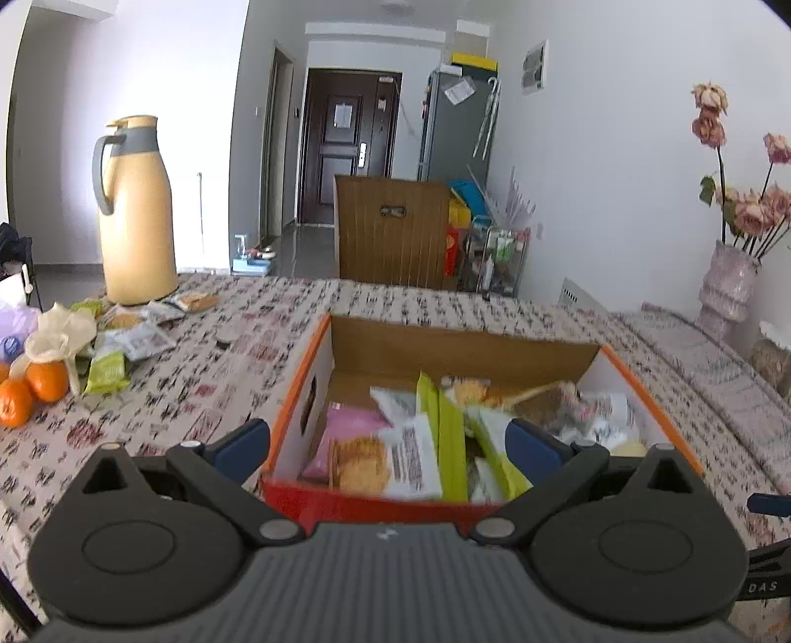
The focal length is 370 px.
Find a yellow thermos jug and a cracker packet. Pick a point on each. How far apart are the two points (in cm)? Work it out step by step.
Yellow thermos jug: pixel (133, 190), depth ≈ 44.0 cm
Cracker packet: pixel (394, 463), depth ≈ 23.6 cm
Offset across the image ≈ 50.1 cm
Depth offset = 44.0 - 23.6 = 20.4 cm
Straight-line distance = √(offset across the image² + depth offset²) = √(50.1² + 20.4²) = 54.1 cm
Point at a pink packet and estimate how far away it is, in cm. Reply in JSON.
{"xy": [347, 420], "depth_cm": 31.4}
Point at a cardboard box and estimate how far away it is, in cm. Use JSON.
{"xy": [352, 355], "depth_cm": 40.7}
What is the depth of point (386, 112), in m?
4.043
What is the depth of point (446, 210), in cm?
119.8
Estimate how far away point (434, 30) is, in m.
3.268
